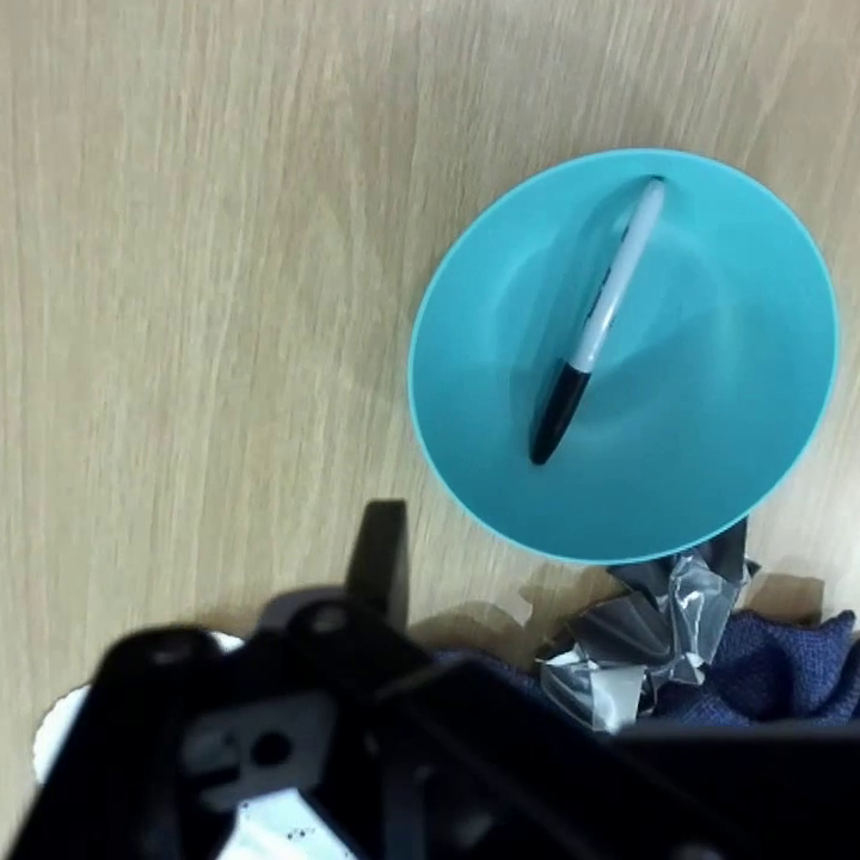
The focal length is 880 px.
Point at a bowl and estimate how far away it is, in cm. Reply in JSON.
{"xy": [732, 395], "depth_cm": 39.4}
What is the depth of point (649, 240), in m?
0.382
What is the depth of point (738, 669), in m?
0.434
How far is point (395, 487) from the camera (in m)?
0.413
